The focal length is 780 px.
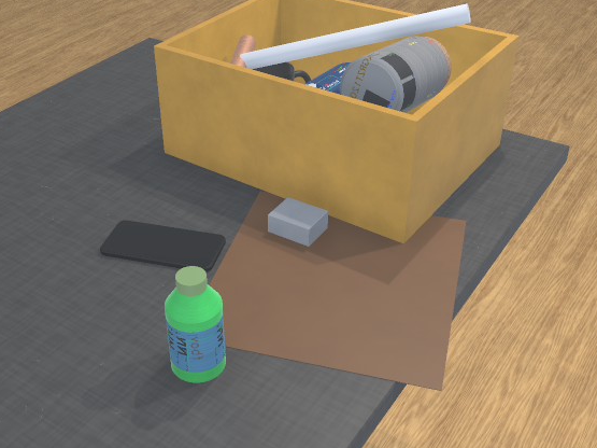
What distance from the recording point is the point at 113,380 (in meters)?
0.788

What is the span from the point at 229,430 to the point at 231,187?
1.398ft

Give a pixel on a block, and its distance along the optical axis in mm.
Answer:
(298, 221), 972 mm

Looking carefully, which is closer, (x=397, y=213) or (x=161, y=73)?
(x=397, y=213)

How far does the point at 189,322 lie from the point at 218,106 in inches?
15.74

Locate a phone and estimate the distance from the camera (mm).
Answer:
(162, 246), 961 mm

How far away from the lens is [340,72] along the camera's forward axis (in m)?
1.023

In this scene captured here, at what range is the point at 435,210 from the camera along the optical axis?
104.1cm

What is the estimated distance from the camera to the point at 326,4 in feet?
4.013

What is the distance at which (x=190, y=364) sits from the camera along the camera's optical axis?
77.3 cm

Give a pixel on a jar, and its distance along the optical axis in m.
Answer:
(399, 74), 0.925 m

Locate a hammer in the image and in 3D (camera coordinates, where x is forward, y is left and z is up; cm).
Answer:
[347, 38], at (107.3, -6.7, 25.4)

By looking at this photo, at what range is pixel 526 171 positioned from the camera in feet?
3.698

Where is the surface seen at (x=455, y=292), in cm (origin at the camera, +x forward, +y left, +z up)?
(90.9, -17.8, -7.8)

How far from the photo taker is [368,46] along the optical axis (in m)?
1.218

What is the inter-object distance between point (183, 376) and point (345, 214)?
1.094 ft

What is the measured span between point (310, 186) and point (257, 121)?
11.0cm

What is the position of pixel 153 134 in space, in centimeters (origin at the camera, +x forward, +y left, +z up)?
(121.4, 22.8, 14.1)

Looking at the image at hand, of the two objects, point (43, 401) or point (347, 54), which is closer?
point (43, 401)

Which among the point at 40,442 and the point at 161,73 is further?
the point at 161,73

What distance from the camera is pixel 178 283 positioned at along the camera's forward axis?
0.738m
